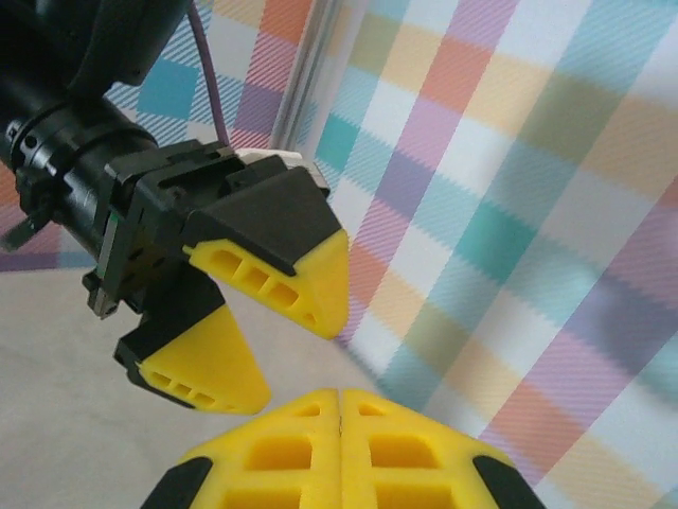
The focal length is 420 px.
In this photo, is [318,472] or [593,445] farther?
[593,445]

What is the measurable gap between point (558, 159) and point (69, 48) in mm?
515

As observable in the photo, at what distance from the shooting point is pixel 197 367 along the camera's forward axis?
0.203 metres

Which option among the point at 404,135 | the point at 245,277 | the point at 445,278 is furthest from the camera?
the point at 404,135

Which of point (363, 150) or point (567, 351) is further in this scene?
point (363, 150)

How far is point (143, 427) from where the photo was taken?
0.474m

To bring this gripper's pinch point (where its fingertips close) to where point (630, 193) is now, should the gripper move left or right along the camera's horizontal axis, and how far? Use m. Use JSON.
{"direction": "right", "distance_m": 0.329}

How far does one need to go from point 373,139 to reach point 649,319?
467 mm

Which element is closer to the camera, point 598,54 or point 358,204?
point 598,54

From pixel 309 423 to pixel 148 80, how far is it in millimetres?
702

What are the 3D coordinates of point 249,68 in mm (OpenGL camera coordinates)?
(-150, 331, -732)

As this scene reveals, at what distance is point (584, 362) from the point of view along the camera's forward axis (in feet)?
1.632

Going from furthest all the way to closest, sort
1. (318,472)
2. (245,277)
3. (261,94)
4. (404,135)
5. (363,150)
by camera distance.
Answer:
(261,94) → (363,150) → (404,135) → (245,277) → (318,472)

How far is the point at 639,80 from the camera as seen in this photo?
0.449 meters

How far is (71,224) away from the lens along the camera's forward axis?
180 millimetres

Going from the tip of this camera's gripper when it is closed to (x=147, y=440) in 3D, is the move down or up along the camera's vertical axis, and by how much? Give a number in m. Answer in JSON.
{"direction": "down", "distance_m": 0.172}

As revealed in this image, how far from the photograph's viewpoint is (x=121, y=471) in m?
0.425

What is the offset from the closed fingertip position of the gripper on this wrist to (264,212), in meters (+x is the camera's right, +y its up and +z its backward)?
(-0.026, 0.050, -0.052)

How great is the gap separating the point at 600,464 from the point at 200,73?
0.793m

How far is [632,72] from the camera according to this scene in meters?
0.453

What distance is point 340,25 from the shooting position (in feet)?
2.472

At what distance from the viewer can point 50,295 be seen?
594 millimetres

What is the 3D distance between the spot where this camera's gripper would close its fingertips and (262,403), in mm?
129

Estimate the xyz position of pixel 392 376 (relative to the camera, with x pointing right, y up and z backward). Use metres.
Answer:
(0.098, -0.203, -0.700)

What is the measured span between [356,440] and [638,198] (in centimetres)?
51.6

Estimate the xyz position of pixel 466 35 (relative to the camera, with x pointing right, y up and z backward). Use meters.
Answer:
(0.188, 0.313, -0.587)

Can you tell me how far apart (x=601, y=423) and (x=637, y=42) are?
1.416ft
